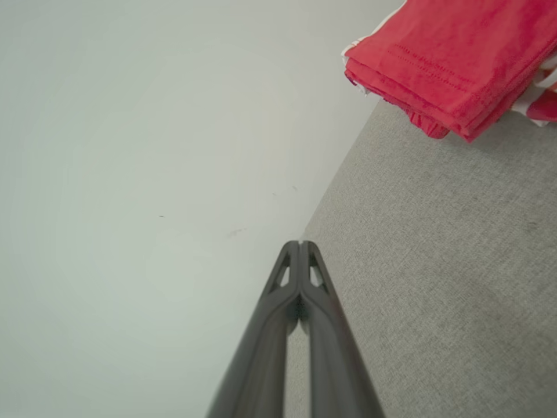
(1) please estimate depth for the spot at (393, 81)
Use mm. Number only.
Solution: 157
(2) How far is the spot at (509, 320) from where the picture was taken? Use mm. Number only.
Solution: 130
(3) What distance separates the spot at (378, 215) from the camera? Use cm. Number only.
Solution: 26.8
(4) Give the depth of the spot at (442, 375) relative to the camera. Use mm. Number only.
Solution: 153
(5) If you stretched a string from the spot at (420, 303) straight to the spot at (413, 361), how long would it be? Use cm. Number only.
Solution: 3.7
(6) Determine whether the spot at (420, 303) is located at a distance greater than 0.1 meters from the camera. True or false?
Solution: True
